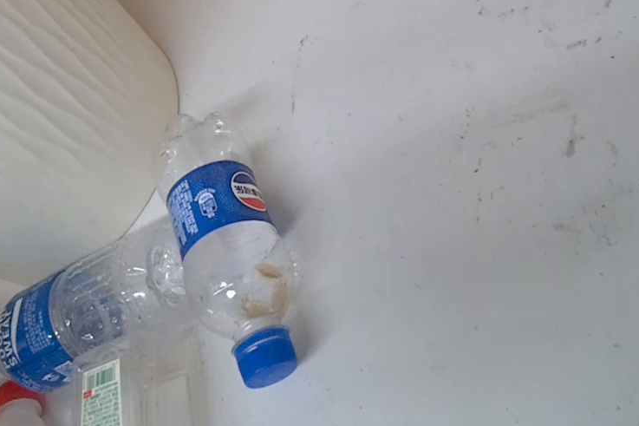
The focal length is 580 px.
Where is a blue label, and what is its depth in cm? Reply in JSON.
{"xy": [215, 199], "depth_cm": 32.9}
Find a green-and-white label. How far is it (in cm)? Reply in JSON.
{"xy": [99, 408], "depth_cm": 30.7}
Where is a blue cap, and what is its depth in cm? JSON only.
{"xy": [267, 357], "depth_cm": 29.4}
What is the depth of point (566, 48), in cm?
32.0
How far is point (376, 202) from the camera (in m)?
0.34
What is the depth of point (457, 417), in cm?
27.2
